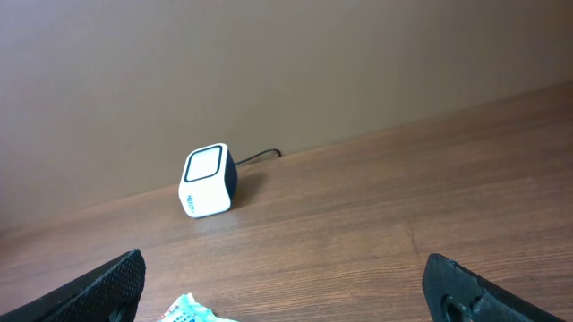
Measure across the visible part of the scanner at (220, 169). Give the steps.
Real size ≈ 11.0 cm
Edges: (198, 148), (237, 186)
Size in the image = √((237 − 198)² + (186 − 148)²) = 54 px
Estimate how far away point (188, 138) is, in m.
0.650
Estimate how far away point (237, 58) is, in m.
0.560
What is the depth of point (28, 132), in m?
0.673
